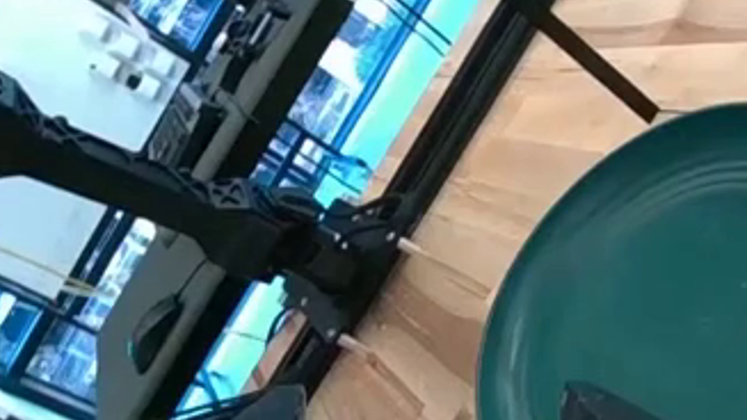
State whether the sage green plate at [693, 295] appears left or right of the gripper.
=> right
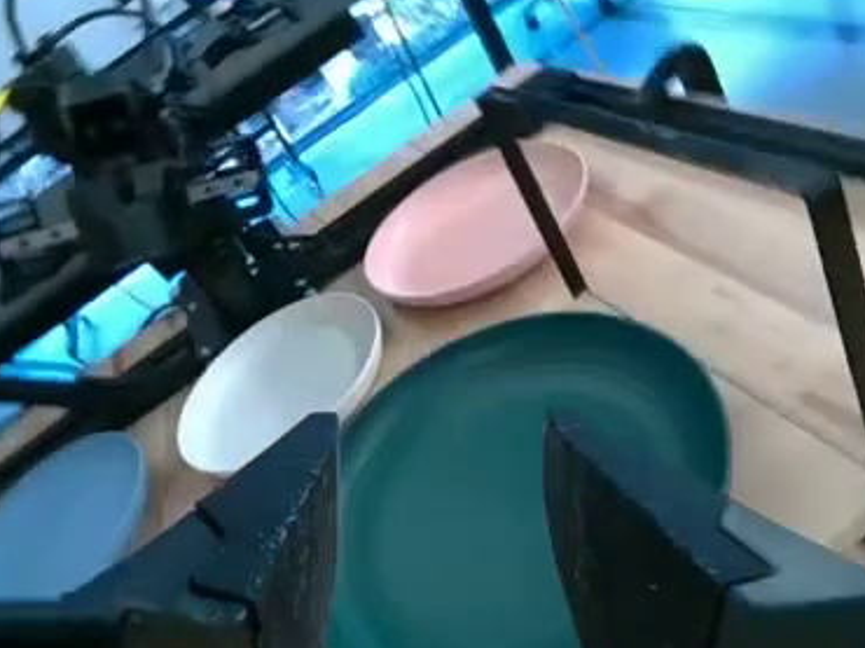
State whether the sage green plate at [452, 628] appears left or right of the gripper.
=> right
